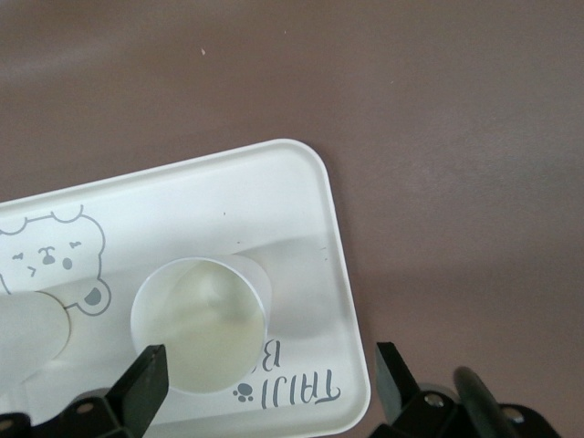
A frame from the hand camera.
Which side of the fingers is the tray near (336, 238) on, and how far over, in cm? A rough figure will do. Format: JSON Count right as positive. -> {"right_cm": 4}
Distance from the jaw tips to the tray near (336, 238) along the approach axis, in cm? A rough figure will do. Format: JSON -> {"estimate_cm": 10}
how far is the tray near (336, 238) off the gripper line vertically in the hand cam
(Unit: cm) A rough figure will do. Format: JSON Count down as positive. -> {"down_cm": -4}
